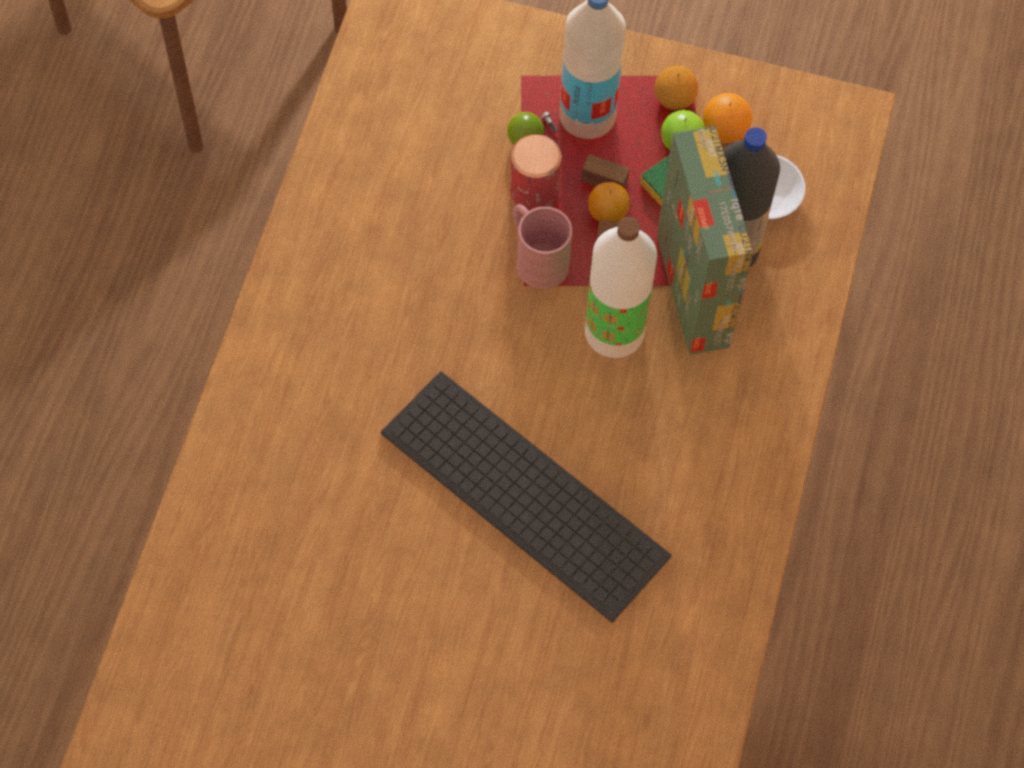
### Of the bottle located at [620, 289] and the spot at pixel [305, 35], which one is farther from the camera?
the spot at pixel [305, 35]

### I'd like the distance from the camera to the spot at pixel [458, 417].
3.01 m

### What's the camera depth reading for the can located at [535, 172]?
3.08 m

